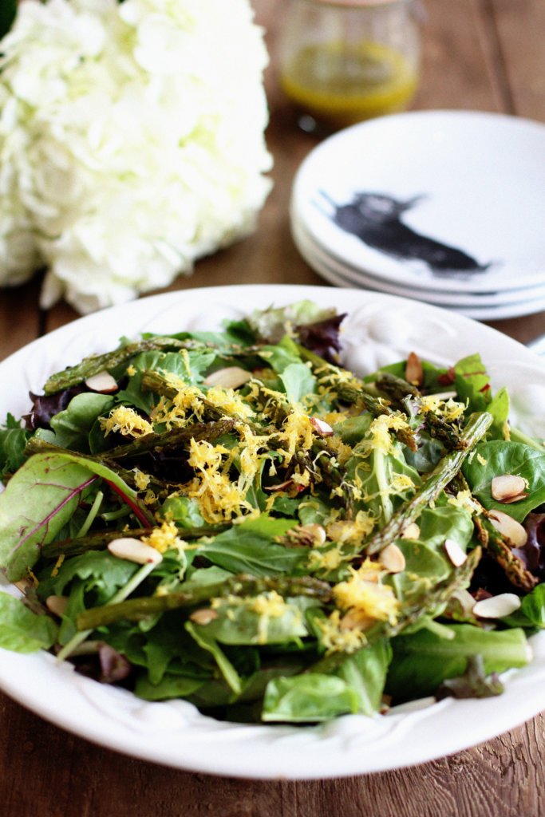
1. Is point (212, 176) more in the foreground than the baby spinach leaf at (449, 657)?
no
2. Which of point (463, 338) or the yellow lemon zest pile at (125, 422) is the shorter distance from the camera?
yellow lemon zest pile at (125, 422)
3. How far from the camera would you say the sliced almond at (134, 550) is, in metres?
0.392
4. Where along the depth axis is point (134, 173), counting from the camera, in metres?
0.577
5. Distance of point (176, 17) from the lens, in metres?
0.566
